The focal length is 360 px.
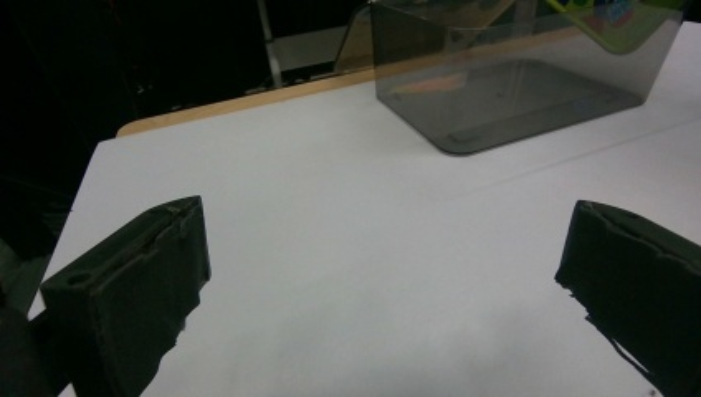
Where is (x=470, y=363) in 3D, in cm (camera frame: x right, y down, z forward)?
(5.4, 7.4, 16.2)

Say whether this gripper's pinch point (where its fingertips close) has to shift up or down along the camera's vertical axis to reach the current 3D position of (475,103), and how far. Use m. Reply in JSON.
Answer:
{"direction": "up", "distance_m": 0.079}

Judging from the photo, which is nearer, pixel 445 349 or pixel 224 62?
pixel 445 349

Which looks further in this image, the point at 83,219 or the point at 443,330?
the point at 83,219

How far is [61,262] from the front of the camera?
0.781 feet

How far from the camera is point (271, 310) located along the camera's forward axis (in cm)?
19.4

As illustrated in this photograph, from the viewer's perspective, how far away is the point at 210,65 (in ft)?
5.150

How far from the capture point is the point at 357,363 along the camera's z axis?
167mm

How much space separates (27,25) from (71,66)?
5.36 inches

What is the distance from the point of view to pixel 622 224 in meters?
0.074

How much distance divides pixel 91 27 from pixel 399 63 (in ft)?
4.045

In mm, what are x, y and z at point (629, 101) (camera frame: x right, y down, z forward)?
(256, -90, 327)

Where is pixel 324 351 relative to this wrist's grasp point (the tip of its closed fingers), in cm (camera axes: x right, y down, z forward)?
(-2.2, 6.6, 5.9)

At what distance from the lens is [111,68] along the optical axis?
1.180 meters

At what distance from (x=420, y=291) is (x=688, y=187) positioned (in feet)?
0.678

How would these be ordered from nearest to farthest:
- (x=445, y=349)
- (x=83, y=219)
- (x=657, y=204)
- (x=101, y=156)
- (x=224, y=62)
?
(x=445, y=349) < (x=657, y=204) < (x=83, y=219) < (x=101, y=156) < (x=224, y=62)

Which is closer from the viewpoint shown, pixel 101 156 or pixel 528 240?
pixel 528 240

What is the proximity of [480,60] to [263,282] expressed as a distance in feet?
0.672

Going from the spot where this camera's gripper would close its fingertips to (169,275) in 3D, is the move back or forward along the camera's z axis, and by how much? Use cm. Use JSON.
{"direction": "back", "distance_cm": 4.8}

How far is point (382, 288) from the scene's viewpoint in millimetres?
198

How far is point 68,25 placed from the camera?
3.558 feet

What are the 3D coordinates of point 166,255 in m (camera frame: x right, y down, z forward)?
(-0.033, 0.010, 0.065)

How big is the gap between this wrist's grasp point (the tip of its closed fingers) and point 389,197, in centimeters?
15.0

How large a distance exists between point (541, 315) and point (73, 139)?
58.38 inches

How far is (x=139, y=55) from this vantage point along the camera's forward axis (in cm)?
162.6

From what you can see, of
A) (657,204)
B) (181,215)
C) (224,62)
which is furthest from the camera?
(224,62)
